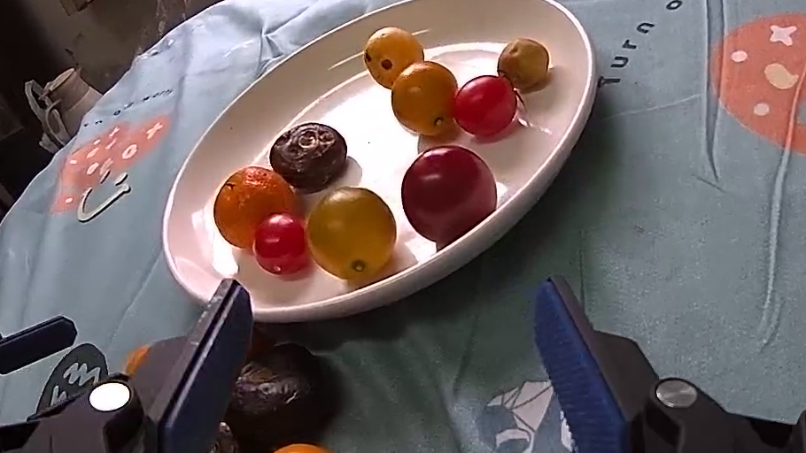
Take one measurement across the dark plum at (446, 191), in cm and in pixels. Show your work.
True span ≈ 3.8 cm
Opposite edges: (408, 219), (485, 164)
Span in pixels = √((485 − 408)² + (219 − 164)²) = 95 px
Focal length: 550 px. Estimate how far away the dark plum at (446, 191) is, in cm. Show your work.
Distance = focal length × true span / span in pixels = 550 × 3.8 / 95 = 22.0 cm
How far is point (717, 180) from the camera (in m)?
0.181
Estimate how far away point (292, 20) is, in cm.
51.5
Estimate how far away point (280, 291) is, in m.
0.250
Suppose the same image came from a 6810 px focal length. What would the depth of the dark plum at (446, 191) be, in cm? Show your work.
Distance = focal length × true span / span in pixels = 6810 × 3.8 / 95 = 272.4 cm
